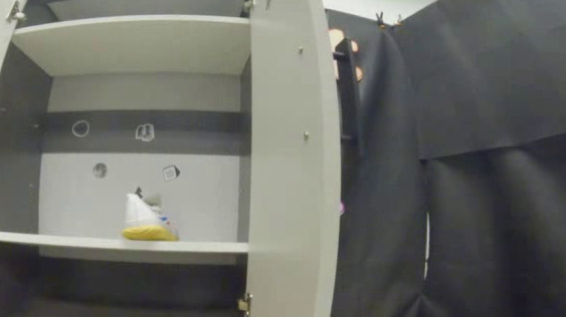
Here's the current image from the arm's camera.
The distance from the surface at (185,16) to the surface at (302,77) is 370 millimetres.
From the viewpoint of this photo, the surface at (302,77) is 293 millimetres away.
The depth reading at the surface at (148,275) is 628 millimetres.
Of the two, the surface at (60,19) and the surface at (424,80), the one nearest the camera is the surface at (60,19).
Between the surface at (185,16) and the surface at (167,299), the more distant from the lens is the surface at (167,299).
